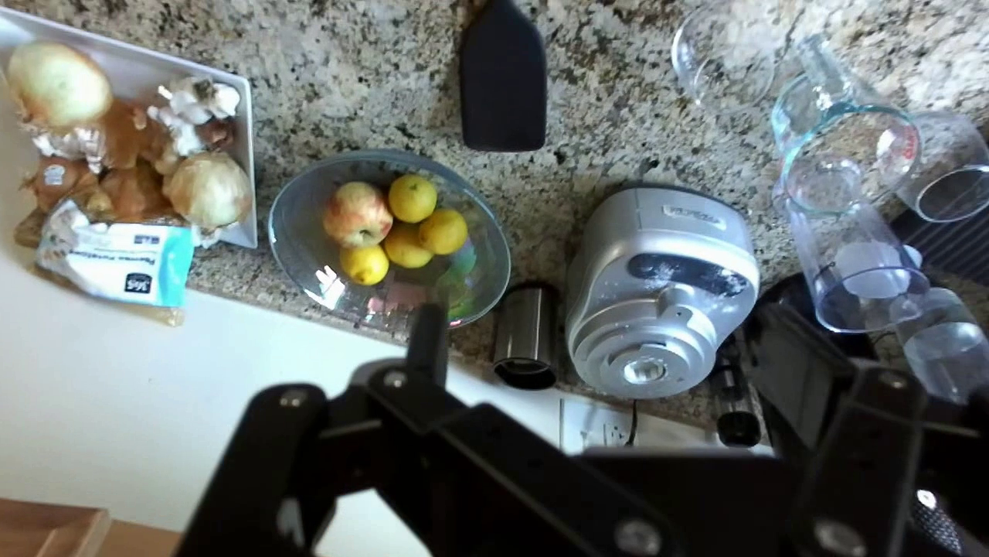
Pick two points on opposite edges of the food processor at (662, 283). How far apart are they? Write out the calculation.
True span ≈ 28.0 cm
Endpoints: (616, 397), (699, 193)
Span in the image = √((699 - 616)² + (397 - 193)²) = 220 px
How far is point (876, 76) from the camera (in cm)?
58.9
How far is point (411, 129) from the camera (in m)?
0.68
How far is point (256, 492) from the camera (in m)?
0.08
